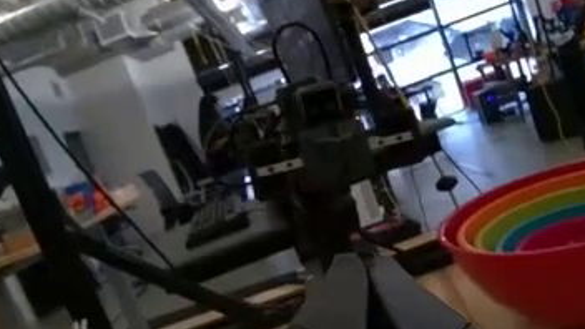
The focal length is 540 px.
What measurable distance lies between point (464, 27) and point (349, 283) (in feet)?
18.209

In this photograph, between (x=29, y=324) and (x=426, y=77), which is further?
(x=426, y=77)

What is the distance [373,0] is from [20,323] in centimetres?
429.6

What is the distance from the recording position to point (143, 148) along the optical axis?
17.789ft

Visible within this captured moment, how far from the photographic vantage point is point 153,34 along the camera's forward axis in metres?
5.429

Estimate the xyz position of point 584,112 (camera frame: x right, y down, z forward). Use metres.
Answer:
(2.287, -0.410, 4.154)

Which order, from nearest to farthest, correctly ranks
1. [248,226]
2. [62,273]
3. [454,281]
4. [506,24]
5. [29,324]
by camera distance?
[454,281], [62,273], [248,226], [29,324], [506,24]

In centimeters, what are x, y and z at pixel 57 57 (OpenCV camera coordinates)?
(-228.5, -103.9, 536.5)

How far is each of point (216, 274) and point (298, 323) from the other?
43.88 inches

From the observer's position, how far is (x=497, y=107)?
5.149 metres

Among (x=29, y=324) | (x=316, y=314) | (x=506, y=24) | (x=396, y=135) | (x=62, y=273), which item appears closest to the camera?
(x=316, y=314)

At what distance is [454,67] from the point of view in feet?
17.155

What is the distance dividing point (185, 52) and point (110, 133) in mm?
1092

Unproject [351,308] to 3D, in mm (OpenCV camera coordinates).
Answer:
(9, 21, 79)

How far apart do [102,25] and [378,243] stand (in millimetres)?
5198

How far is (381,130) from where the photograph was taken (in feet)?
1.996

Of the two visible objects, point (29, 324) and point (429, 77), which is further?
point (429, 77)

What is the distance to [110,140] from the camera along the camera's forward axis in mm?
5396

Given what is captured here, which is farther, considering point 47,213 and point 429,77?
point 429,77

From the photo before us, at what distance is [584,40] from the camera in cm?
418.4

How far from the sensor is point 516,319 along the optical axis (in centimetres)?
53.2

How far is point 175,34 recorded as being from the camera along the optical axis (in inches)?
215.01

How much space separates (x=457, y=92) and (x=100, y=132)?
3.526 m
